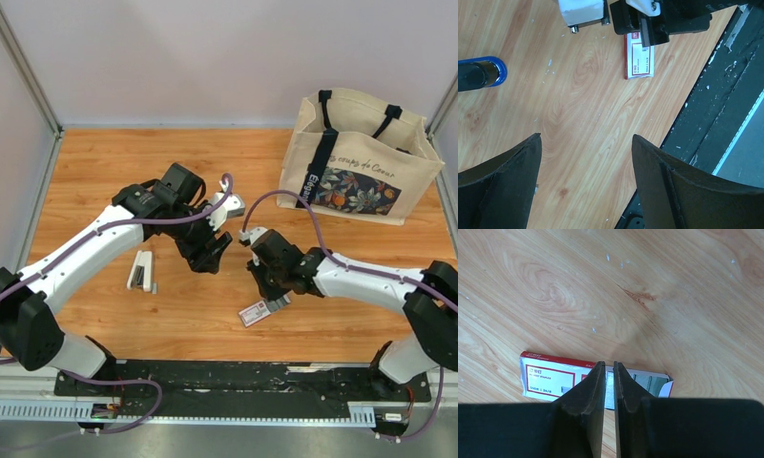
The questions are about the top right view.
Operator: I want to know the distance between the gripper fingertips and the black base rail at pixel (719, 107).
A. 29.1 centimetres
B. 42.6 centimetres
C. 62.4 centimetres
Robot: A. 29.1 centimetres
